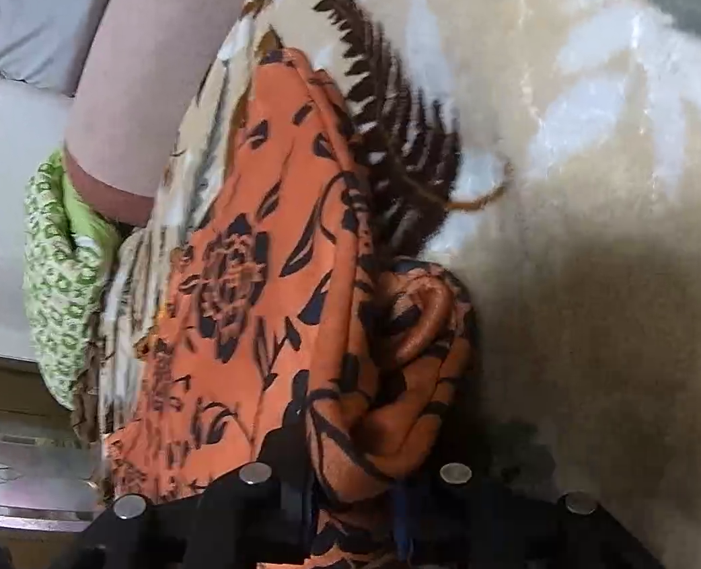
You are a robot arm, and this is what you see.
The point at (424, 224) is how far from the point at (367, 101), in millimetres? The distance from the point at (367, 101) to the point at (424, 224) is 82 mm.
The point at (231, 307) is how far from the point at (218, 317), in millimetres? The distance from the point at (218, 317) to the point at (231, 307) is 17 mm.
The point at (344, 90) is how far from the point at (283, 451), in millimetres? The distance from the point at (283, 451) to the point at (344, 90) is 184 mm.
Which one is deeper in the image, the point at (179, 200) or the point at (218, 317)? Between the point at (218, 317) and the point at (179, 200), the object deeper in the scene is the point at (179, 200).
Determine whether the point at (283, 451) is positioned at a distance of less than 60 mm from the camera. no
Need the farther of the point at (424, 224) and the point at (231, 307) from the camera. Of the point at (424, 224) and the point at (231, 307), the camera is farther from the point at (231, 307).
